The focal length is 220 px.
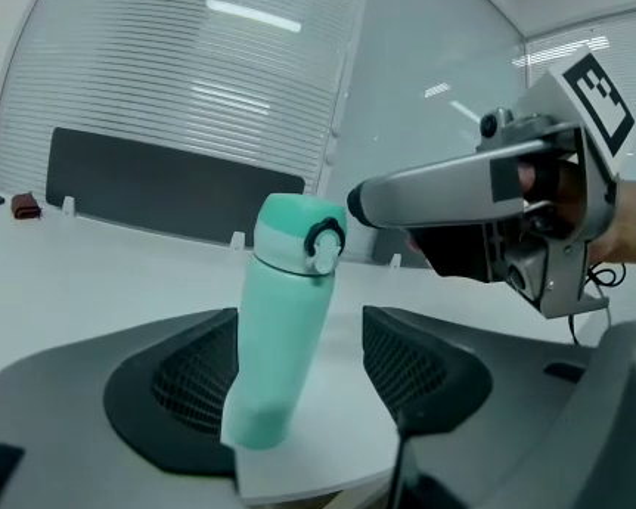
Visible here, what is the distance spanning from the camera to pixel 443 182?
79 millimetres

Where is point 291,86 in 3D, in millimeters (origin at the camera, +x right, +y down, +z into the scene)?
(-78, -511, 553)

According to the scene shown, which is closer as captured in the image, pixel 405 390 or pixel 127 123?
pixel 405 390

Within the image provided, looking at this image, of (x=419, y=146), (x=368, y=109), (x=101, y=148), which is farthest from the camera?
(x=419, y=146)

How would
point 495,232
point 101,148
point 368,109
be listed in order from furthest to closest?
point 368,109 > point 101,148 > point 495,232

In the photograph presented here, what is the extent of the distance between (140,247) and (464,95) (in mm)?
1342

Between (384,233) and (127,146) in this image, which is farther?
(384,233)

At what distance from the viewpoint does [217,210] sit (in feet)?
1.943

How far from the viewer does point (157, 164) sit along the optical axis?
48.9 cm

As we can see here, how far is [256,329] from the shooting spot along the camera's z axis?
0.482 feet

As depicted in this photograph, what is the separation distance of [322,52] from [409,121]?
409 mm

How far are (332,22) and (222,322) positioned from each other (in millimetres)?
909

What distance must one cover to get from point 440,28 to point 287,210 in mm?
1203

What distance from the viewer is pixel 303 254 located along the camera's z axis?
0.124 meters

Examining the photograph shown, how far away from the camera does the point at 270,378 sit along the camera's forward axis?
0.520 feet

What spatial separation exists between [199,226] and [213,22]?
0.641 meters

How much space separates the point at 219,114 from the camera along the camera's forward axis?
20.52 inches

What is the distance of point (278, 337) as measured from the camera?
0.146m

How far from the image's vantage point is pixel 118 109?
414 millimetres

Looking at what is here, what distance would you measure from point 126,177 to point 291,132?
1.676 feet

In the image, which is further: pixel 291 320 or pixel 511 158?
pixel 291 320

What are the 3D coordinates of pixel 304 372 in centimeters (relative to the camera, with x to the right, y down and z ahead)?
(-1.0, 9.3, 17.2)

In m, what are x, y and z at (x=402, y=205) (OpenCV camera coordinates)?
(0.036, -0.019, 0.089)
